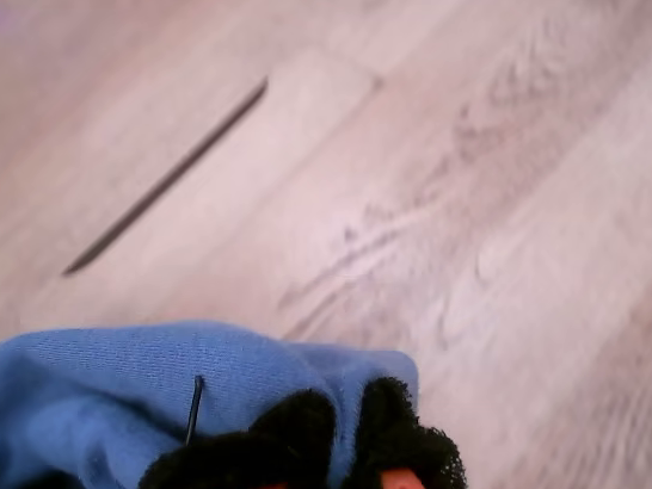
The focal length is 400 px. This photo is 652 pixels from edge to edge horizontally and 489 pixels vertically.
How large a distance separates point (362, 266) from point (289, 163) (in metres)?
0.10

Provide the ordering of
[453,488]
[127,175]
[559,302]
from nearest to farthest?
1. [453,488]
2. [559,302]
3. [127,175]

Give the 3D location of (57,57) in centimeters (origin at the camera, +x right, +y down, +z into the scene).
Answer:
(-28.5, -19.9, 42.6)

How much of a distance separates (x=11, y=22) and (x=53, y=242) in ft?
1.21

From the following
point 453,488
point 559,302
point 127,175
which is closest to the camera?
point 453,488

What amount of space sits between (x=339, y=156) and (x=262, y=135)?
0.07m

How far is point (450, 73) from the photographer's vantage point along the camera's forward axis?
298mm

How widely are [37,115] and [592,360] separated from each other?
48.9cm

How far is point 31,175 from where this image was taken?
0.35m

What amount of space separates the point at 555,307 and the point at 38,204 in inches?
15.20

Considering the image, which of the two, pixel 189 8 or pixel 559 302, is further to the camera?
pixel 189 8

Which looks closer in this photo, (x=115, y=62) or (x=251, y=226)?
(x=251, y=226)

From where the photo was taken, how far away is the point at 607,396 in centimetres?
19.4

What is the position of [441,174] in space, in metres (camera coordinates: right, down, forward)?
(0.074, -0.045, 0.265)

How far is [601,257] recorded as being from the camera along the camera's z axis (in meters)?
0.22

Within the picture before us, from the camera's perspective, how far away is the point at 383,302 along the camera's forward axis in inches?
9.33

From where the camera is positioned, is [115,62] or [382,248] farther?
[115,62]

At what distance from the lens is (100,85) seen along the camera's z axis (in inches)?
15.25

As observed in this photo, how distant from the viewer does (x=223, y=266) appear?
269 millimetres

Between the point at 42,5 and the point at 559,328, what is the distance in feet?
2.08

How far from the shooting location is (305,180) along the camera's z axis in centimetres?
28.7

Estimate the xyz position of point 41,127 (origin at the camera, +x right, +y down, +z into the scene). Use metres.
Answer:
(-0.271, -0.112, 0.380)

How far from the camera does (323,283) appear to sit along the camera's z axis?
250 mm
